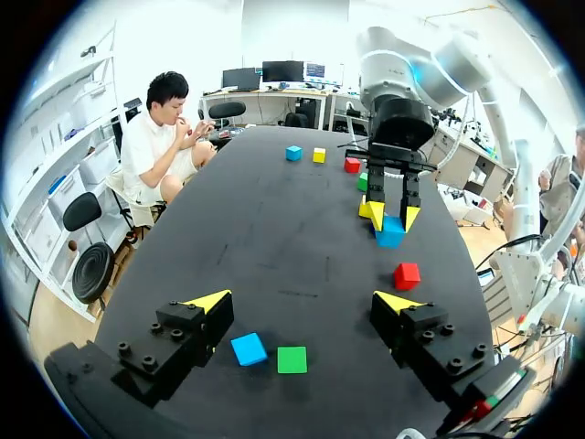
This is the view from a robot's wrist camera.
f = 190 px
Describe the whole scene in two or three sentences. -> A dark tabletop with small red, blue, green and yellow blocks scattered on it stretches across a bright, white-walled room. A white robot arm with a black, yellow-tipped gripper reaches over the right side of the table, while another gripper's fingers frame the foreground. A person in white sits on the left looking down at their hands, and desks with monitors stand at the back.
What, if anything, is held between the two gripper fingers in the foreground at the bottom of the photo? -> Nothing; the fingers are open
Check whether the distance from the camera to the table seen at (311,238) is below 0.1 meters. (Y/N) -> N.
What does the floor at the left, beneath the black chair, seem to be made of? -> Wood or wood-look flooring
